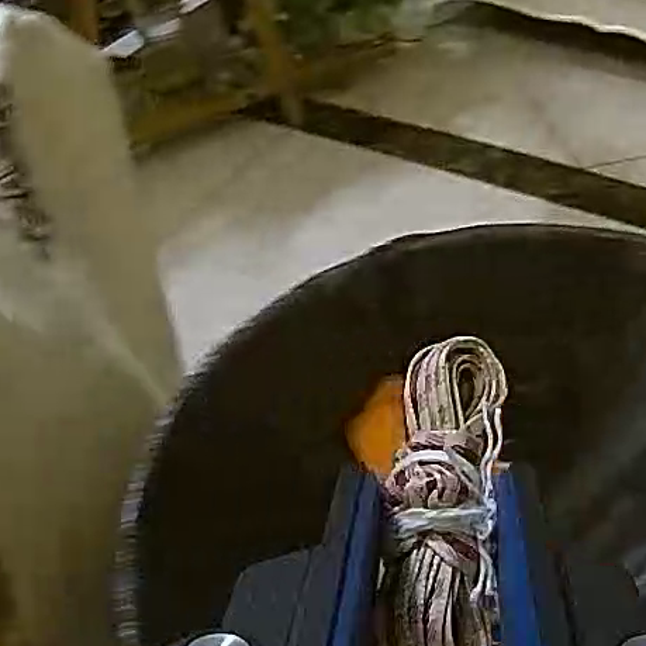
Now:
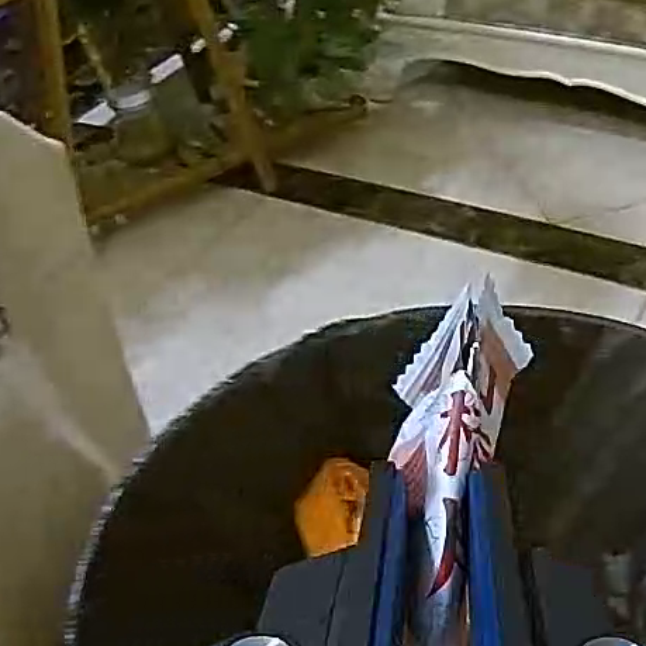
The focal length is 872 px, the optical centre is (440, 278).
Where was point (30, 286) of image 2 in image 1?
[77, 194]
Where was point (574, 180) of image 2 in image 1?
[604, 127]
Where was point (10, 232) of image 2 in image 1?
[58, 137]
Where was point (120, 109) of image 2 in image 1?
[148, 38]
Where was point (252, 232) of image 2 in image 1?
[279, 166]
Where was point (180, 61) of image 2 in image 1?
out of view
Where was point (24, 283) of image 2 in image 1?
[71, 190]
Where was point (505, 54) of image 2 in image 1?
out of view
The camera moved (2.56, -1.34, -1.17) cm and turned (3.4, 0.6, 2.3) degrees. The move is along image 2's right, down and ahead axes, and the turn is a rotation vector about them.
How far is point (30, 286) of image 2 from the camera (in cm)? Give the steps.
In image 1: (77, 194)
Lens distortion: too large to triangulate
Estimated depth ≈ 41.5 cm
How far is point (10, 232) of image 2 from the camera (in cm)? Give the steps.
In image 1: (58, 137)
Lens distortion: too large to triangulate
Estimated depth ≈ 41.1 cm
